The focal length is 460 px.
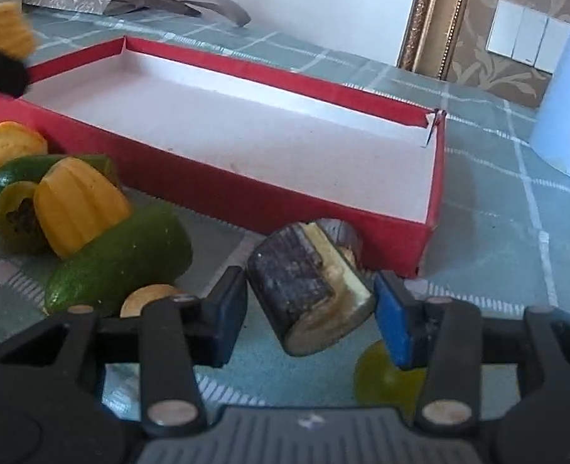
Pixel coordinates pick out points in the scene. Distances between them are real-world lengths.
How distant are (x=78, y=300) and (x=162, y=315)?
10.2cm

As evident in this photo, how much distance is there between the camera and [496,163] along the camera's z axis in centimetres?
41.6

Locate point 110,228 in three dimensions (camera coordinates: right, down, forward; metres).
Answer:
(-0.077, 0.000, 0.198)

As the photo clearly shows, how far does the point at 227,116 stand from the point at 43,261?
0.714ft

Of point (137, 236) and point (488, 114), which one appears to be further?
point (488, 114)

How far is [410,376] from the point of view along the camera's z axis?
16.1cm

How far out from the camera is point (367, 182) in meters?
0.33

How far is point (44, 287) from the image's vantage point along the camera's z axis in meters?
0.20

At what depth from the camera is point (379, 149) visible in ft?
1.23

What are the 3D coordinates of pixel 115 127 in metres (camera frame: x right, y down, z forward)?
(-0.129, -0.076, 0.333)

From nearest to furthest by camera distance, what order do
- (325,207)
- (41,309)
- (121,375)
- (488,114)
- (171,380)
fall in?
1. (171,380)
2. (121,375)
3. (41,309)
4. (325,207)
5. (488,114)

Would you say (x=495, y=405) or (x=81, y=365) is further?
(x=495, y=405)

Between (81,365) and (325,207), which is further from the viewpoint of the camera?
(325,207)

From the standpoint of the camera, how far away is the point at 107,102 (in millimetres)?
368

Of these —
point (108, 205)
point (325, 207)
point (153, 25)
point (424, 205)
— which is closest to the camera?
point (108, 205)

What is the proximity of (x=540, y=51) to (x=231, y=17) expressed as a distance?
0.51m

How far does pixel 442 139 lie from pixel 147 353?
30.7 cm

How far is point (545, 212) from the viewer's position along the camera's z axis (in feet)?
1.14

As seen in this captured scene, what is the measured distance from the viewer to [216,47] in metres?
0.56

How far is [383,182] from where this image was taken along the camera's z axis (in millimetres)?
331

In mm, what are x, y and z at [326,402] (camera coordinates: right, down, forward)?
(16, 69, 180)

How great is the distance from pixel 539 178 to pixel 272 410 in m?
0.43

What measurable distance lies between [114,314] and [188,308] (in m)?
0.10
